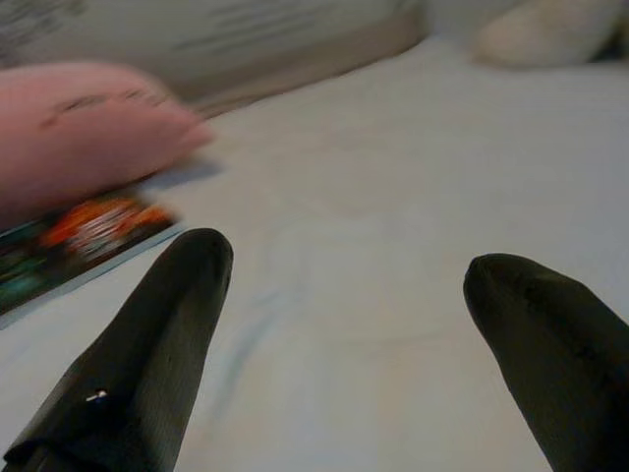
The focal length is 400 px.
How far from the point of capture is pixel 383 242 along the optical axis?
37.2cm

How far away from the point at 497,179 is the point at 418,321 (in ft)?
0.779

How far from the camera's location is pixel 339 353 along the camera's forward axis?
0.274 meters

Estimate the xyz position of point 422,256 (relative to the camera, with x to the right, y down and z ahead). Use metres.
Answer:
(0.095, 0.019, 0.350)

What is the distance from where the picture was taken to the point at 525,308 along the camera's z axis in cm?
7.8

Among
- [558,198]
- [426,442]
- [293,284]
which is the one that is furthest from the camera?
[558,198]

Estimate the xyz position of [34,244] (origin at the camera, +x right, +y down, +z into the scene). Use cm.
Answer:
(-29.3, 1.0, 42.1)

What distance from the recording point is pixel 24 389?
0.279m

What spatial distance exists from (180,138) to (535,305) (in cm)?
48.4

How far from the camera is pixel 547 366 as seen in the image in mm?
73

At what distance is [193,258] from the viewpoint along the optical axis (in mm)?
86

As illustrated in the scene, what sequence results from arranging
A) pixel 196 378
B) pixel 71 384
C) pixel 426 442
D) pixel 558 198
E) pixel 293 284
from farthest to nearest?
pixel 558 198 > pixel 293 284 > pixel 426 442 > pixel 196 378 > pixel 71 384

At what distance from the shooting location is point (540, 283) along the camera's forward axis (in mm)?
78

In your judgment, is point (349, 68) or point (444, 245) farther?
point (349, 68)

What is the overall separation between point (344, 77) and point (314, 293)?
2.195 ft

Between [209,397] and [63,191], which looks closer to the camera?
[209,397]

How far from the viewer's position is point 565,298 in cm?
7.3

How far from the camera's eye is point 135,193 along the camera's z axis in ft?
1.601

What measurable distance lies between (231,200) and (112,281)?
159mm

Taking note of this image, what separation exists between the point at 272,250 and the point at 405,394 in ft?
0.602

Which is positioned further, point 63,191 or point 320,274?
point 63,191

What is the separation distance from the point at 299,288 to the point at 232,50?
0.627 metres

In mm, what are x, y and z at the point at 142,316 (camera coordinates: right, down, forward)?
(-28, 14, 67)
